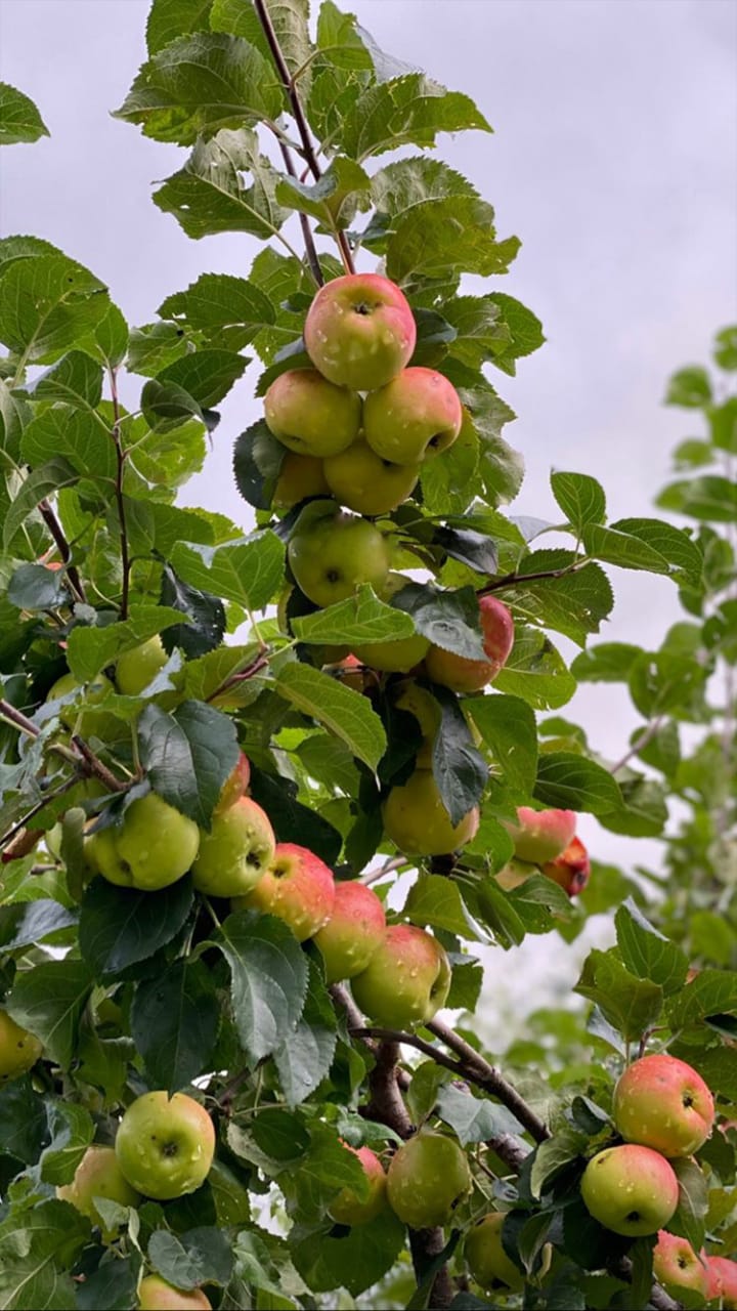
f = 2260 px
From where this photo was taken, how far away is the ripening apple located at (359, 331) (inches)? Its depth is about 49.0 in.
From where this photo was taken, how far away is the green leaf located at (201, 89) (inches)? Its depth is about 52.4 in.
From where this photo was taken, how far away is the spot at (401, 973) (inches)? Its depth is about 51.6 in.
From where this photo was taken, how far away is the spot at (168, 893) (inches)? Its depth is about 47.4 in.
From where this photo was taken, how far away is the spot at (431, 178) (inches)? Its depth is about 53.1 in.
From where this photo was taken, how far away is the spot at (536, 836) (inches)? Its depth is about 60.5 in.
